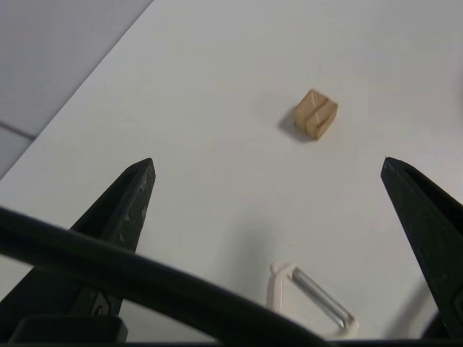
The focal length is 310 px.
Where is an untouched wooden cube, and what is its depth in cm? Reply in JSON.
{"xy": [316, 109], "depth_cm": 23.6}
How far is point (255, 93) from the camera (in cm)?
28.0
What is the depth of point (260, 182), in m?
0.260
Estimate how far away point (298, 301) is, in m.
0.230
